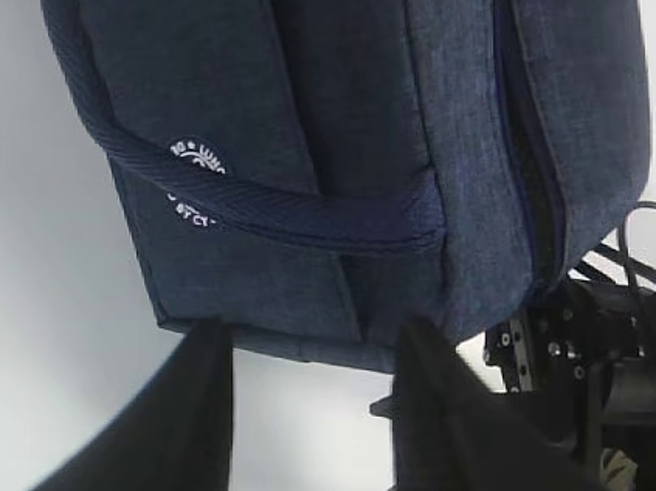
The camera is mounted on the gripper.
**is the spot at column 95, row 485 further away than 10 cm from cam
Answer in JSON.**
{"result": false}

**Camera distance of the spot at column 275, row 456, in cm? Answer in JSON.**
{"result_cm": 39.3}

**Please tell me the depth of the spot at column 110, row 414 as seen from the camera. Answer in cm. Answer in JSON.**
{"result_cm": 33.8}

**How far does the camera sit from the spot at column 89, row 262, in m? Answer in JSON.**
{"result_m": 0.327}

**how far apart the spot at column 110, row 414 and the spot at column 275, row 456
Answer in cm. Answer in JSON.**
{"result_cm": 9.3}

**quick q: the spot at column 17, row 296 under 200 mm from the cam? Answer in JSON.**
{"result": false}

